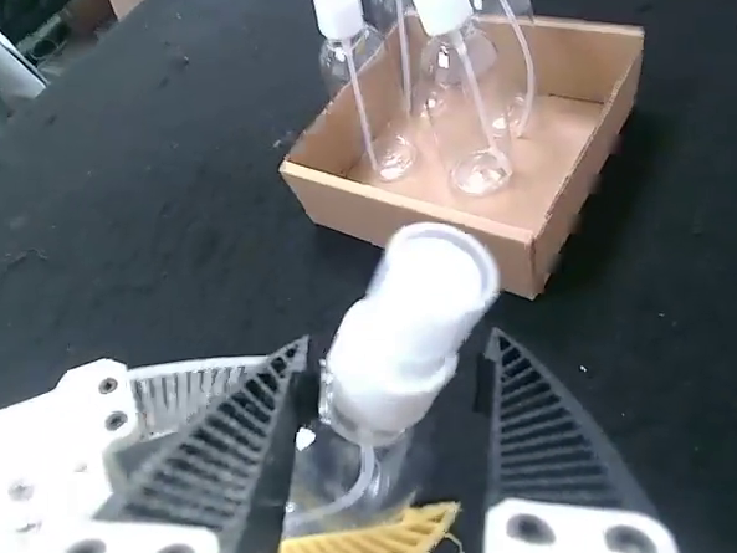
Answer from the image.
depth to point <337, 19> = 296 mm
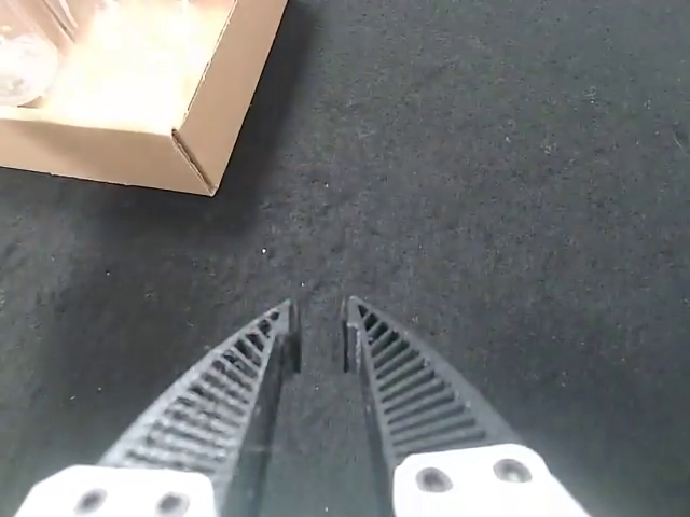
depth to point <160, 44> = 307 mm
